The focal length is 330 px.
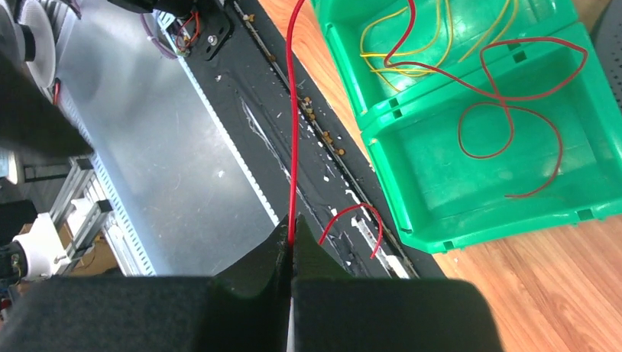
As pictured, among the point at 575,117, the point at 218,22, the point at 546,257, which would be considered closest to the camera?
the point at 575,117

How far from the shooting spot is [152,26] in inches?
21.36

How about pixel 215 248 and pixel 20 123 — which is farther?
pixel 215 248

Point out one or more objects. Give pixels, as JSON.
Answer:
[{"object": "red cable", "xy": [295, 132]}]

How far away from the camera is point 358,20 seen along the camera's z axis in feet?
1.099

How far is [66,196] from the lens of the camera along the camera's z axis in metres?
0.779

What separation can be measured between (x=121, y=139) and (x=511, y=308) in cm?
69.0

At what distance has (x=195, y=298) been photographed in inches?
1.26

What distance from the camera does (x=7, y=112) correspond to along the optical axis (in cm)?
6.6

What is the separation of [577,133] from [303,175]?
277mm

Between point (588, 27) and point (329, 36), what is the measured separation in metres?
0.213

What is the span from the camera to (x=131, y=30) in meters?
0.579

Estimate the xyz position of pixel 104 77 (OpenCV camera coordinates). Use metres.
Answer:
(-0.415, -0.198, 0.650)

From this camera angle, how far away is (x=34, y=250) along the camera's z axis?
73.3 centimetres

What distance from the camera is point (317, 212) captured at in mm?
418

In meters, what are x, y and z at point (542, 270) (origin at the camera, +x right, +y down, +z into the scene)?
(0.209, 0.086, 0.296)

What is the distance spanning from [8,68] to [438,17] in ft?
1.068

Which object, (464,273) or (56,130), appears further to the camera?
(464,273)
